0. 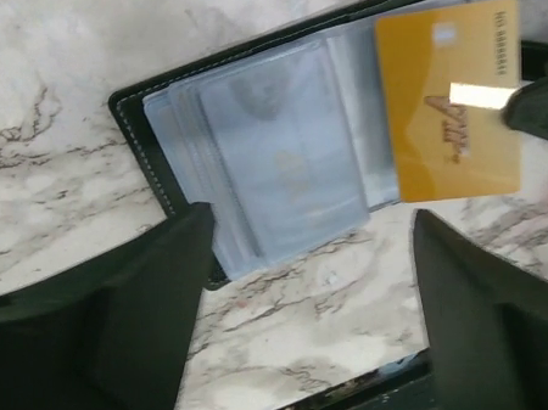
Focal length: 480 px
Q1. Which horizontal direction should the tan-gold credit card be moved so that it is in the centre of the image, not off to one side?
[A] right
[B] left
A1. B

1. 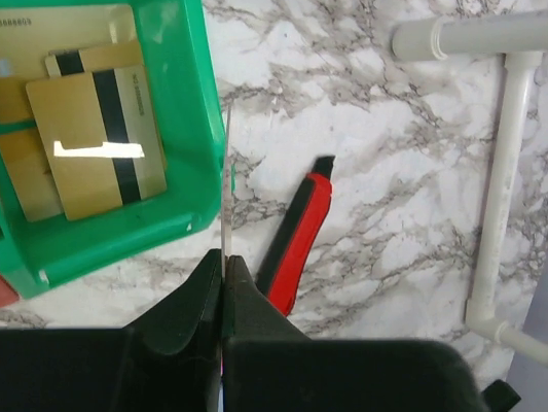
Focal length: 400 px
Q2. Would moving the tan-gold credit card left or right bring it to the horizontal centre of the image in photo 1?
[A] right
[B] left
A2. A

